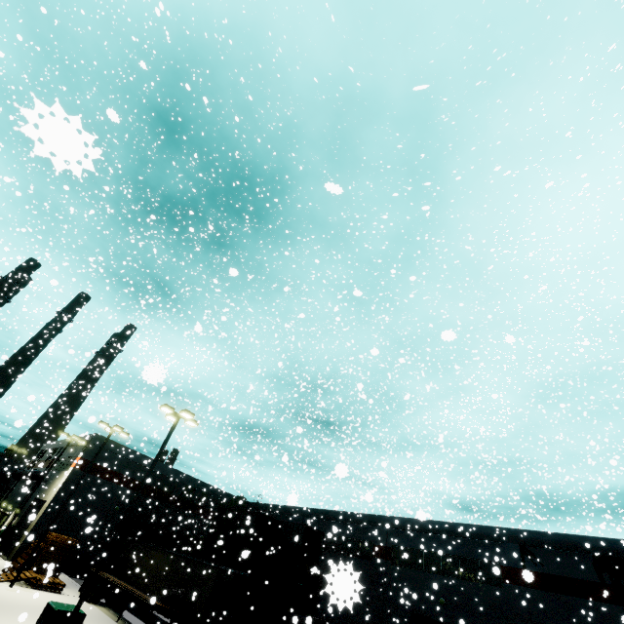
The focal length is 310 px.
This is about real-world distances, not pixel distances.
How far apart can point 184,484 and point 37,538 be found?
13.8 meters

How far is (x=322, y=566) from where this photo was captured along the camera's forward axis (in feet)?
104

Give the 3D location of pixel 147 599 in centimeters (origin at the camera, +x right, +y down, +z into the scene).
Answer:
(-966, 1688, 1834)

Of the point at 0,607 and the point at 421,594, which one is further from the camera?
the point at 421,594

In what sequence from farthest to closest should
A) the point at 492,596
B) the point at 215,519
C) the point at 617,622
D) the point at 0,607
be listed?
the point at 215,519
the point at 492,596
the point at 617,622
the point at 0,607

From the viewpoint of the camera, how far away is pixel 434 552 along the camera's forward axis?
2645 cm

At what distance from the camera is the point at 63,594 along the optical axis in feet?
73.9

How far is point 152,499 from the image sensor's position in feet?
116

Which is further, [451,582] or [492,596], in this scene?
[451,582]

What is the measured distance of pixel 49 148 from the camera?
813 mm

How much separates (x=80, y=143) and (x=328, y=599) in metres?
40.0

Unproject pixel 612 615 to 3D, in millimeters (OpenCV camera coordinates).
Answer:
(18121, 18298, 18797)

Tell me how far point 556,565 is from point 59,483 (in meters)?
42.3

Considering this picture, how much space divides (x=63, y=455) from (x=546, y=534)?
4808 centimetres

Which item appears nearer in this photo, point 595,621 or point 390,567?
point 595,621

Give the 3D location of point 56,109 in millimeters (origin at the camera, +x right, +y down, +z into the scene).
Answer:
(-685, -541, 834)

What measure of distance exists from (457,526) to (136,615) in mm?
25678

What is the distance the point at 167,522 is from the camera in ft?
117

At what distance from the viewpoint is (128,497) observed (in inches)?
1324

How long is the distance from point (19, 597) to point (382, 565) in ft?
85.2

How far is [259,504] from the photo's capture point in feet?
137

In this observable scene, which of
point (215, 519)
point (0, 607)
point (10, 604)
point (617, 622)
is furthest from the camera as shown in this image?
point (215, 519)

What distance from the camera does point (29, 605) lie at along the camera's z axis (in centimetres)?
1642
